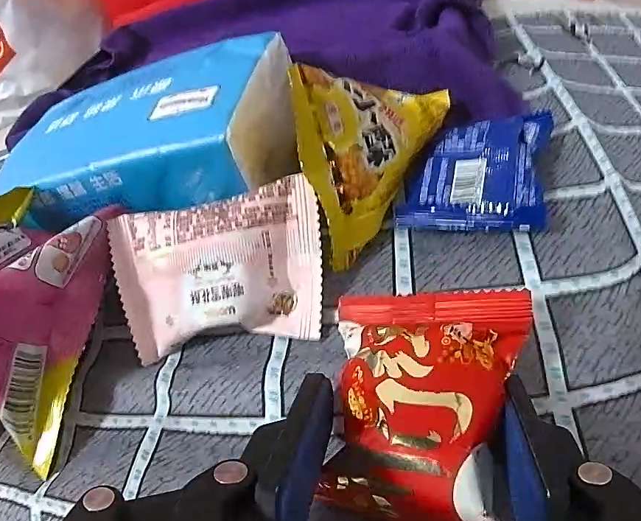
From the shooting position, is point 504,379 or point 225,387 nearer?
point 504,379

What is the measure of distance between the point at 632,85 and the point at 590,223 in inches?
4.58

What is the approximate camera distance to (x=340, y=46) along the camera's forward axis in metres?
0.201

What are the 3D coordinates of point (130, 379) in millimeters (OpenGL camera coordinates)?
(-72, -42, -154)

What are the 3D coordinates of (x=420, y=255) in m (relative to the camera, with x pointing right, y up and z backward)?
(0.034, 0.002, -0.154)

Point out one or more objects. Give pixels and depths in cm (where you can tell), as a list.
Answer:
- magenta packet (0, 331)
- yellow packet (357, 147): 14.6 cm
- red snack packet (431, 390): 9.8 cm
- blue packet (479, 176): 15.2 cm
- pink-white packet (221, 279): 14.5 cm
- blue tissue box (147, 139): 15.1 cm

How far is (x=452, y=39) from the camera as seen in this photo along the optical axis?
186mm

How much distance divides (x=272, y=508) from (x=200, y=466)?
61mm

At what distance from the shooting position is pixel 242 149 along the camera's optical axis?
0.150 metres

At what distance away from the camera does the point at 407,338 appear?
0.109 metres

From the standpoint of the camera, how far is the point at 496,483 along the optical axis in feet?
0.290

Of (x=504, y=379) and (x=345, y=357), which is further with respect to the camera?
(x=345, y=357)

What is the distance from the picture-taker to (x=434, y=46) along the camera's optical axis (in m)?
0.184

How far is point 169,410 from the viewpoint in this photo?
5.54 inches

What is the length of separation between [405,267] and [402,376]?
0.057m

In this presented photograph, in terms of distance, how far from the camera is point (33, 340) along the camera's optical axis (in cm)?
13.6

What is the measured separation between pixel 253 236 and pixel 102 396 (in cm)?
8.5

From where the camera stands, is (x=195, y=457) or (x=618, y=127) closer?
(x=195, y=457)
